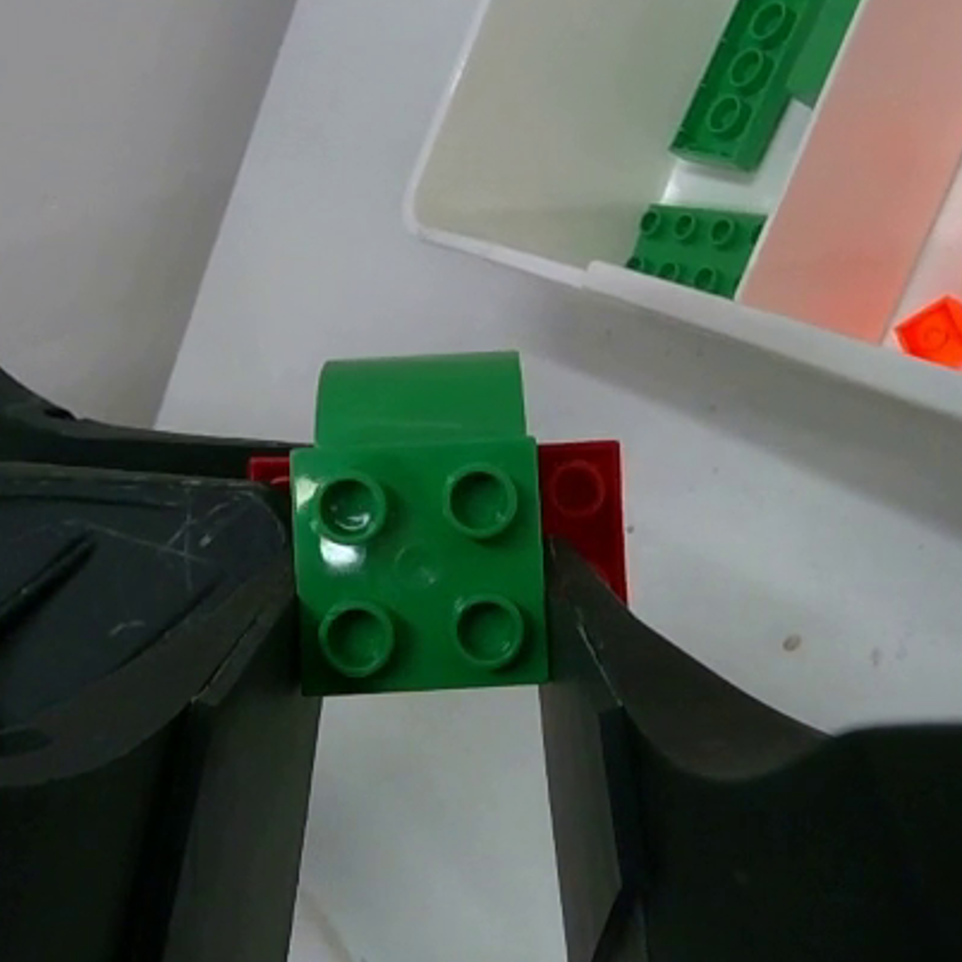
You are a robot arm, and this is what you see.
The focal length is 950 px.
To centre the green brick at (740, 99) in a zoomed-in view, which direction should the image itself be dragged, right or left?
left
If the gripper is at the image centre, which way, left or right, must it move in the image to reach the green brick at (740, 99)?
right
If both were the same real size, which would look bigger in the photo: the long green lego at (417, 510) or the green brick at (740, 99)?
the long green lego
